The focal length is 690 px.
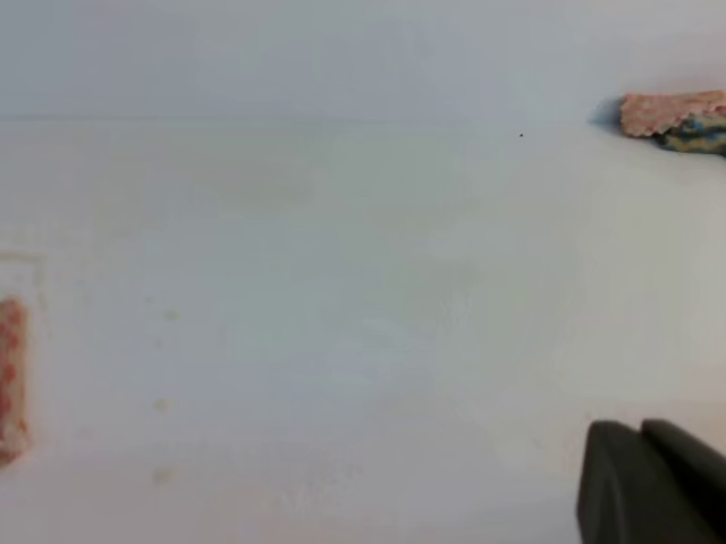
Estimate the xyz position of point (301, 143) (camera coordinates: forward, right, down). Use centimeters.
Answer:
(56.9, -4.1, -12.3)

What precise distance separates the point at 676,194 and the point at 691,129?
0.061 m

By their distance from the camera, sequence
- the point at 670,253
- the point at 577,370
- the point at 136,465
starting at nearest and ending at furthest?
the point at 136,465
the point at 577,370
the point at 670,253

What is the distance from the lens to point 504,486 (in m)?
0.320

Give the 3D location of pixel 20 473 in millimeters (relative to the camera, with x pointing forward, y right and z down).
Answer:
(297, -141, 77)

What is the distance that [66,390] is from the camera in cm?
33.6

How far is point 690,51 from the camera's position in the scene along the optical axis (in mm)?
588

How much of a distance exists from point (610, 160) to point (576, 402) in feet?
1.024

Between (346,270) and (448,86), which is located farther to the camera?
(448,86)

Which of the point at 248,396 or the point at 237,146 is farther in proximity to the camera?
the point at 237,146

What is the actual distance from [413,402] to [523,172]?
0.288 metres

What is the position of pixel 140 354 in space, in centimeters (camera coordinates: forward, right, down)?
(36.0, -10.9, 3.2)

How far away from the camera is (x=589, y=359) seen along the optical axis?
39.8 cm

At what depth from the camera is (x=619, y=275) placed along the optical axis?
46.9 centimetres

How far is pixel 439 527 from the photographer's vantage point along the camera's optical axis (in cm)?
29.9

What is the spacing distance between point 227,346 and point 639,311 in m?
0.258

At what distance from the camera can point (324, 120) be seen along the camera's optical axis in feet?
1.955

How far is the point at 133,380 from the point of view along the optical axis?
1.133 feet

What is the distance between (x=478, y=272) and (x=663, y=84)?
295 millimetres

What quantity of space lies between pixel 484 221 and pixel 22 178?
32.7cm

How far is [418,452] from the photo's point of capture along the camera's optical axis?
0.330 meters

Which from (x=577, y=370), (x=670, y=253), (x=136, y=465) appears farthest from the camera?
(x=670, y=253)
